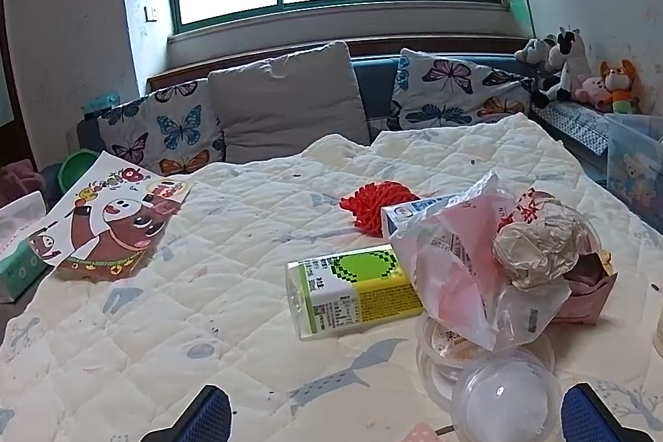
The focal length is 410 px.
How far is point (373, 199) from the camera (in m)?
0.409
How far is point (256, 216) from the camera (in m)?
0.491
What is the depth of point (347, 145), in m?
0.647
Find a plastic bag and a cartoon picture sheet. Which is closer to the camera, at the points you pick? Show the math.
Plastic bag: at (444, 251), depth ≈ 24.9 cm
Cartoon picture sheet: at (98, 233), depth ≈ 43.8 cm
Compare the depths: 24.9 < 43.8
Answer: plastic bag
